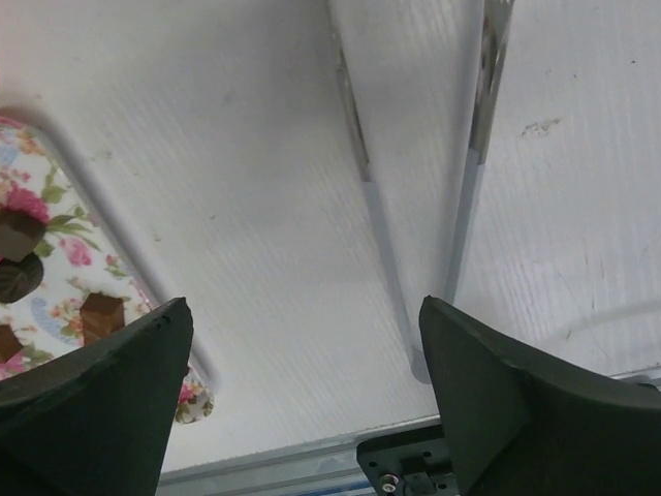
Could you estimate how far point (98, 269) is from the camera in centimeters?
The depth is 25.0 centimeters.
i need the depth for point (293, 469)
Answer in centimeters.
34.1 centimeters or so.
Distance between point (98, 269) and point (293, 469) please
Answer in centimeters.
Around 21.1 centimeters.
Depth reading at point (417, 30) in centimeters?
About 18.5 centimeters.
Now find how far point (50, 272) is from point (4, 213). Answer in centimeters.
My estimate is 4.2 centimeters.
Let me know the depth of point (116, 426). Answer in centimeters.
I'd say 8.8 centimeters.
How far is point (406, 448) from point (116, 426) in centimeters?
That's roughly 27.7 centimeters.
